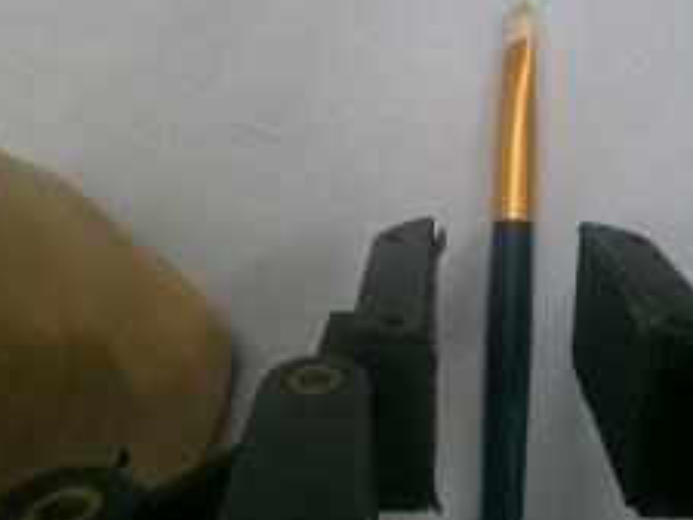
Quick one: the point at (x=127, y=269) or the dark-handled paintbrush @ (x=512, y=133), which is farther out from the camera?
Answer: the dark-handled paintbrush @ (x=512, y=133)
Which has the larger depth value, the point at (x=164, y=109) or the point at (x=482, y=475)?
Answer: the point at (x=164, y=109)
Between the dark-handled paintbrush @ (x=512, y=133) and the point at (x=602, y=81), what's the distance?
Answer: about 2.3cm
Is the point at (x=269, y=407) farther from the camera than the point at (x=534, y=155)? Write 1 for yes and 0 for no.
Answer: 0
How much larger is the depth of the point at (x=602, y=81) than that of the point at (x=124, y=398)?
Answer: about 3.8cm
Now find how far the point at (x=124, y=398) is from the point at (x=127, y=269).
Answer: about 1.8cm
